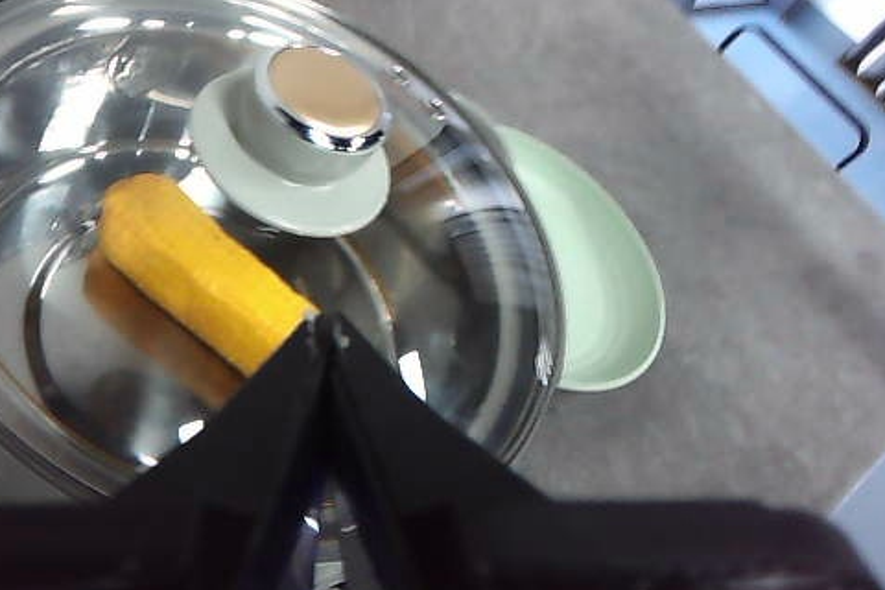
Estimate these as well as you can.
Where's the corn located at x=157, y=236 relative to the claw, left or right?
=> left
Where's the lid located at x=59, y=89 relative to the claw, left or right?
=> left
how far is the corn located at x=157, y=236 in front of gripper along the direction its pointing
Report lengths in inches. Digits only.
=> 6.9
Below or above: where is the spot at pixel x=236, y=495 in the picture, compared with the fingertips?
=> below
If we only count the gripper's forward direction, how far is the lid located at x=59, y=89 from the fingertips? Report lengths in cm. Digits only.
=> 20.7
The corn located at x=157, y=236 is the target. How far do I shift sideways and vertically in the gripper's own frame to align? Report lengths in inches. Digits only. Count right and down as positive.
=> [-2.5, 2.5]
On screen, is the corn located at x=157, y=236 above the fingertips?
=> yes
